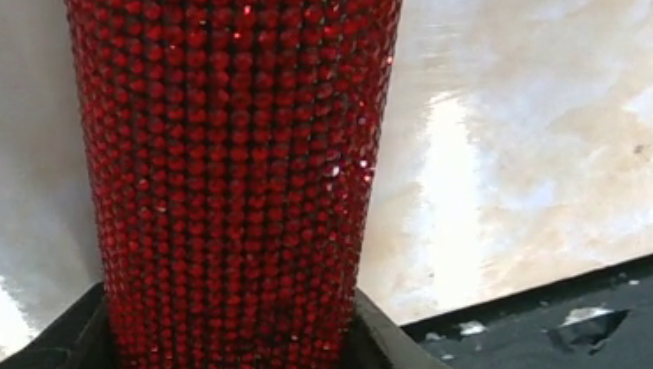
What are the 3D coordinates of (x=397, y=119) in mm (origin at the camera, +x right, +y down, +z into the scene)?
(12, -12, 139)

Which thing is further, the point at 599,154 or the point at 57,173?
the point at 599,154

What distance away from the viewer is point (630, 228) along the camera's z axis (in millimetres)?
176

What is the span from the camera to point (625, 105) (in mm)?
152

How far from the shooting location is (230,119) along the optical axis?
0.264 ft

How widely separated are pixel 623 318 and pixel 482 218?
0.057 metres

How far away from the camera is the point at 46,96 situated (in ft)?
0.382

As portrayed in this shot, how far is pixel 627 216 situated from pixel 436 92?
6.1cm

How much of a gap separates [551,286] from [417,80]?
7.2cm

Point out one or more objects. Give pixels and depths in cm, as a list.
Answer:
- red microphone (242, 136): 8.1 cm

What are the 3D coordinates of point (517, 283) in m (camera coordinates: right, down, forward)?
(0.042, 0.022, 0.176)

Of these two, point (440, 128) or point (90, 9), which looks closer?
point (90, 9)

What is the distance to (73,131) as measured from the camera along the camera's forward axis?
12.2 centimetres

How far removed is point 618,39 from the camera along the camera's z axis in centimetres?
14.2

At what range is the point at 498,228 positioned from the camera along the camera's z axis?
0.537 ft

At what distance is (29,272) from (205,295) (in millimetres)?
57

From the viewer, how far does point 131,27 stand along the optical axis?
0.075 m

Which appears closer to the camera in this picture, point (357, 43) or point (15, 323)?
point (357, 43)
